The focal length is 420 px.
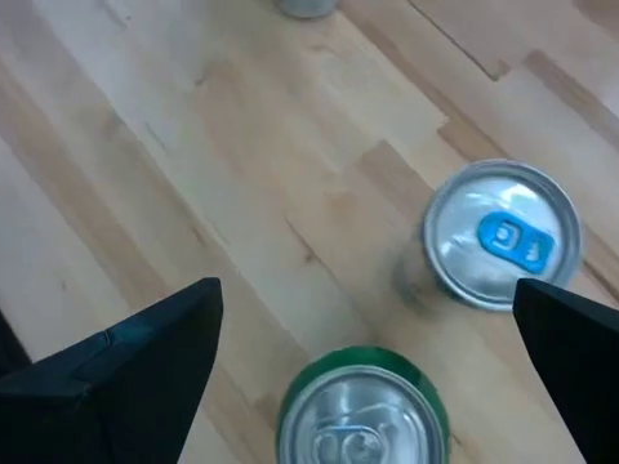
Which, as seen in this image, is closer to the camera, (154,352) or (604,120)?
(154,352)

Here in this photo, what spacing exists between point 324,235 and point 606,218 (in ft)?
0.617

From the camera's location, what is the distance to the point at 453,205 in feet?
0.468

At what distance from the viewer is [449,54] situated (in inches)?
11.73

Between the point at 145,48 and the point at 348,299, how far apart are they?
0.806 feet

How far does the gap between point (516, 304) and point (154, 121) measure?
0.941 feet

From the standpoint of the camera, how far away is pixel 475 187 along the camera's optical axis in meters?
0.142

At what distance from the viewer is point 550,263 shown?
0.441 feet

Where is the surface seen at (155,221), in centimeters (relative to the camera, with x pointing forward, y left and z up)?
(30.1, 10.7, 0.8)

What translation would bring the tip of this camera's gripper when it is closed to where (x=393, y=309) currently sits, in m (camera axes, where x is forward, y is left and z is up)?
(0.161, -0.036, -0.032)

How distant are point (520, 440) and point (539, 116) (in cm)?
21.3

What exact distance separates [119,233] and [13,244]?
0.253 feet

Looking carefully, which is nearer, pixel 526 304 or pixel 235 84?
pixel 526 304

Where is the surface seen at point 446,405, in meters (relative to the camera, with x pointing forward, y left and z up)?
(0.254, -0.085, -0.107)

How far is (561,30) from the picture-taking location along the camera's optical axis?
291mm

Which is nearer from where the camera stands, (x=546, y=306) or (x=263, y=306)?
(x=546, y=306)

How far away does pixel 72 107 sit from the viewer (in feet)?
1.070

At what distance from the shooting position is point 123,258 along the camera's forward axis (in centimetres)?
29.9

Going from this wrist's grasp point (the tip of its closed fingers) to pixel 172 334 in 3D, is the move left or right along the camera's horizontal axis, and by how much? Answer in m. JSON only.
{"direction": "left", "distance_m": 0.045}

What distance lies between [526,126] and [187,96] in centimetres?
24.6

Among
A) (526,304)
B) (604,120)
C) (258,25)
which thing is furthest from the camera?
(258,25)

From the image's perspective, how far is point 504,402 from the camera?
0.249 meters

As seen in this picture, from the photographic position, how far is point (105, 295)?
29.5 centimetres

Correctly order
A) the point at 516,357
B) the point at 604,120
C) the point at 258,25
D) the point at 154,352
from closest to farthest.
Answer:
the point at 154,352
the point at 516,357
the point at 604,120
the point at 258,25

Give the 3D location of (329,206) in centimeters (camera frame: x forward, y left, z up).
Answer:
(28.8, -1.4, 1.7)

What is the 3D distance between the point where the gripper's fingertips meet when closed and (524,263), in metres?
0.058

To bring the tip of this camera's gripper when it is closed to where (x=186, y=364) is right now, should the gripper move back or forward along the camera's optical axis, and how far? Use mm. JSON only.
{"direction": "back", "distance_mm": 20}
